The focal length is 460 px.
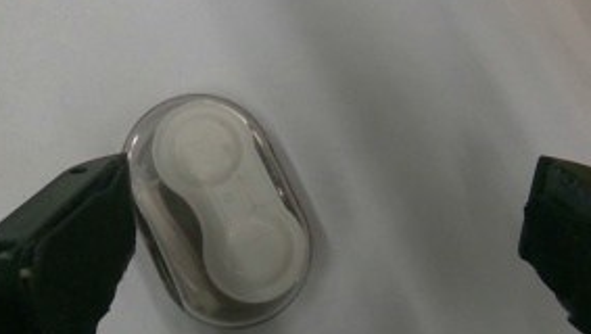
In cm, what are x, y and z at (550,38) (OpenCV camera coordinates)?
(9.2, -4.7, 16.5)

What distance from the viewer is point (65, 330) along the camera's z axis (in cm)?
6.6

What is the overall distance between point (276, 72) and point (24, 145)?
0.259 ft

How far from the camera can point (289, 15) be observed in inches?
5.89

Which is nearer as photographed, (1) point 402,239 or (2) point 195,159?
(2) point 195,159

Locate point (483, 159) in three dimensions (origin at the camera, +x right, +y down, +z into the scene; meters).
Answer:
(0.063, -0.003, 0.154)

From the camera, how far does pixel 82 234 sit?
0.231 feet

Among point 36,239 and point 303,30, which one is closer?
point 36,239

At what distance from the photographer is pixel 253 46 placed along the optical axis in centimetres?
14.6

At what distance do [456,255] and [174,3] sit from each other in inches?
4.79

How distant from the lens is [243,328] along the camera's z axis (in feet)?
0.440

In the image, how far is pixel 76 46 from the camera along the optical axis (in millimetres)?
136

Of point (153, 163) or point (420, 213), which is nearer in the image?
point (153, 163)

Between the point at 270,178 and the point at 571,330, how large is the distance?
0.366ft

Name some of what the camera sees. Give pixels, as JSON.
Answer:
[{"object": "small clear oval case", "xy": [218, 211]}]

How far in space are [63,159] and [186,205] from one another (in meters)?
0.043

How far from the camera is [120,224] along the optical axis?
0.083 m

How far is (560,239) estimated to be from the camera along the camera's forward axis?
83 mm
